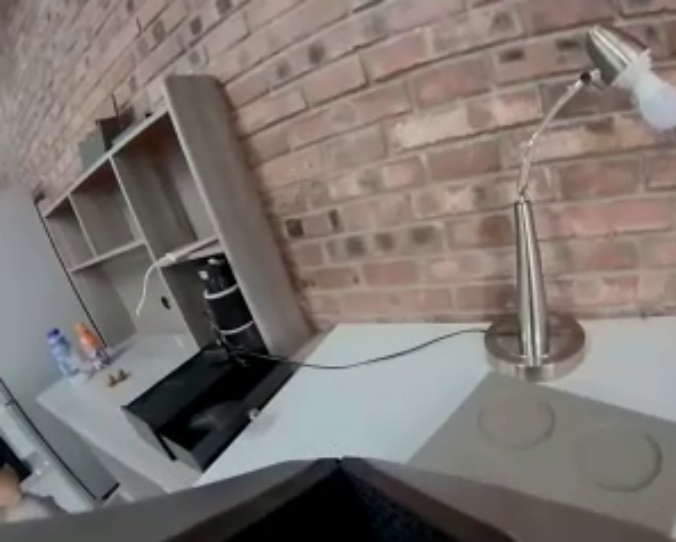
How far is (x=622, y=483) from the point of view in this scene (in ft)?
0.683

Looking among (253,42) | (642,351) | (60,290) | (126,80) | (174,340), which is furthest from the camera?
(60,290)

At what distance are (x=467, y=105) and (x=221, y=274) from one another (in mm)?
519

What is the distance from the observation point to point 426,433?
39.8 centimetres

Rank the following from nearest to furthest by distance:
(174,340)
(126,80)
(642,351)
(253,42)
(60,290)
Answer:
(642,351)
(253,42)
(126,80)
(174,340)
(60,290)

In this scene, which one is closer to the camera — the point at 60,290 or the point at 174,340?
the point at 174,340

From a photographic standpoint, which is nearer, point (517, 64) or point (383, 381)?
point (517, 64)

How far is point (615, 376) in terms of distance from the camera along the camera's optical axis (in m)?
0.368

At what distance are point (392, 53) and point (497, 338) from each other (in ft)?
1.492

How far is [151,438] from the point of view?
508mm

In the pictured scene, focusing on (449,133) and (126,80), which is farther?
(126,80)

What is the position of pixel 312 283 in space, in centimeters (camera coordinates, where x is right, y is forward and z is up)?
(-5.4, 73.7, -2.7)

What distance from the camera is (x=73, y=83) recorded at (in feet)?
2.823

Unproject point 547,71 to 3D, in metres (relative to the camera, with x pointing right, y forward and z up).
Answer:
(0.275, 0.385, 0.267)

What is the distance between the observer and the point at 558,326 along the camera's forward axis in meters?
0.462

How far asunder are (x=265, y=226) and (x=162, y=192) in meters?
0.289

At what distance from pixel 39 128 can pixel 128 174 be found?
898mm

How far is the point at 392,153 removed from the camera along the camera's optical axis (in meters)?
0.538

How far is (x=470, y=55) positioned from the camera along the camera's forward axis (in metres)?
0.424

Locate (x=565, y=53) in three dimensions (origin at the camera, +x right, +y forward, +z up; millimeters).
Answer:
(293, 364, 286)

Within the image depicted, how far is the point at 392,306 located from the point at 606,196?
0.410m

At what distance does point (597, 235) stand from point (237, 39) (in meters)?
0.690

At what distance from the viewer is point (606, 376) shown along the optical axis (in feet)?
1.231
